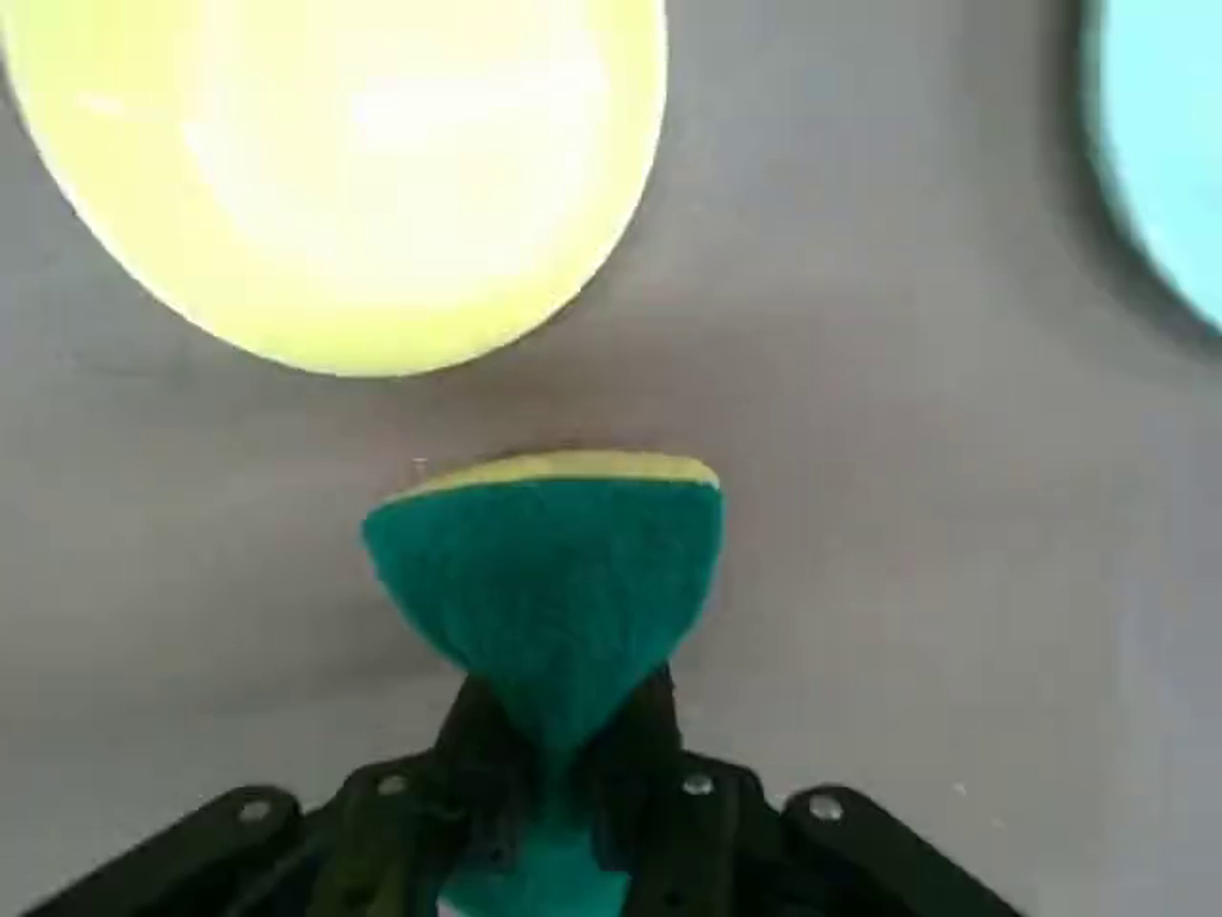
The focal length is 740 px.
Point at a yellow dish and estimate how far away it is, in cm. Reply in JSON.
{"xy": [363, 186], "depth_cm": 17.6}
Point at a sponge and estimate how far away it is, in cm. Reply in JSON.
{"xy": [554, 572], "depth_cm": 12.3}
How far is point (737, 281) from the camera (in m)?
0.194
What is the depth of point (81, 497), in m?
0.197
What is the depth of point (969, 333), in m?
0.203
